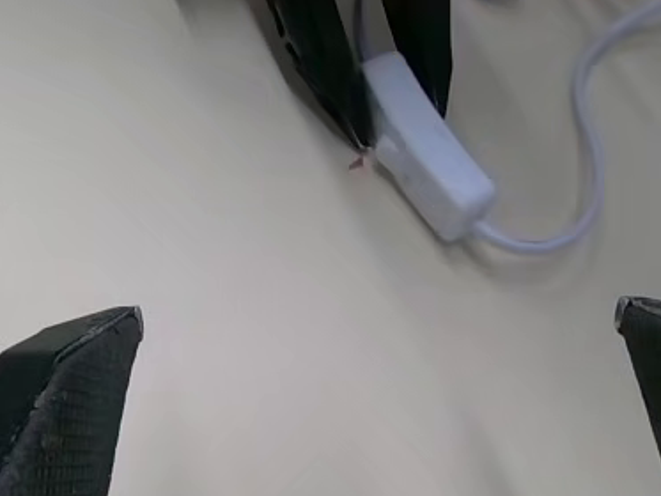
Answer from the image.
Given 0.3 metres, is the point at (241, 427) nearer the camera than that? Yes or no?
yes
Depth to the point at (660, 438), please.
0.093 metres
Give me the depth of the point at (197, 98).
0.218 metres
Tell me how far into the scene the point at (341, 178) sits, measured from the camera.
0.219 metres
How far is the point at (481, 470) from me, looking through this camera?
0.186 metres
Please compute the straight-line distance between the point at (241, 427) and the point at (197, 98).
0.104 metres
